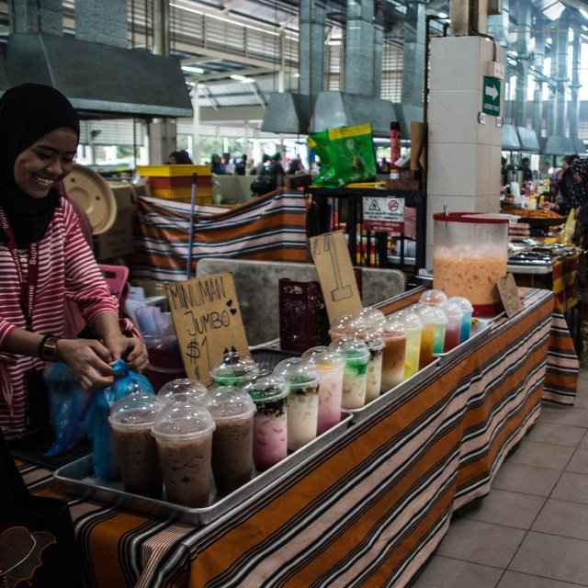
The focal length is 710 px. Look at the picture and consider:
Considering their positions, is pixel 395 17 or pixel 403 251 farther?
pixel 395 17

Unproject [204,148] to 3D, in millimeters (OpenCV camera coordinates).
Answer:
(-3484, -5663, 27672)

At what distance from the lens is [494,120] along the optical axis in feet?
16.5

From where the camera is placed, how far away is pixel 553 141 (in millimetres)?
24031

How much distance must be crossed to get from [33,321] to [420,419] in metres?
1.25

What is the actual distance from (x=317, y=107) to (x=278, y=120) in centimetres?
63

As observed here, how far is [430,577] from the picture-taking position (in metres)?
2.71

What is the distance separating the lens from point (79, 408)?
168 cm

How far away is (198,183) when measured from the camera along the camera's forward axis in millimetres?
7625

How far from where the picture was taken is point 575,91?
2731cm

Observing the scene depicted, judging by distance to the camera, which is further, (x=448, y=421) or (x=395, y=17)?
(x=395, y=17)

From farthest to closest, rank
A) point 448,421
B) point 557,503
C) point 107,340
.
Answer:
1. point 557,503
2. point 448,421
3. point 107,340

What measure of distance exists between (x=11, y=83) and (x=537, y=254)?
3.83 metres

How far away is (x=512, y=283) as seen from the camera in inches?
141

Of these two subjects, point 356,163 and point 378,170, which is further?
point 378,170

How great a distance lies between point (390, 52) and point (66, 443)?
58.2ft

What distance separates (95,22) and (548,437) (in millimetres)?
4606

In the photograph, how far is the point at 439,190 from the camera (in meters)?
4.82

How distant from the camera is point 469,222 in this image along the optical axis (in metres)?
3.44

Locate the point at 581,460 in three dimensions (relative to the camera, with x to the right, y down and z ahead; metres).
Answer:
(1.57, 0.91, 3.89)

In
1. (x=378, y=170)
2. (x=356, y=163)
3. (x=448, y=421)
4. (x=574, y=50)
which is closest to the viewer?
(x=448, y=421)

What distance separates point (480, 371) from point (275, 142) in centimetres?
2489

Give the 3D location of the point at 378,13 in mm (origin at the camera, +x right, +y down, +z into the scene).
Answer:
(1488, -4968, 12594)
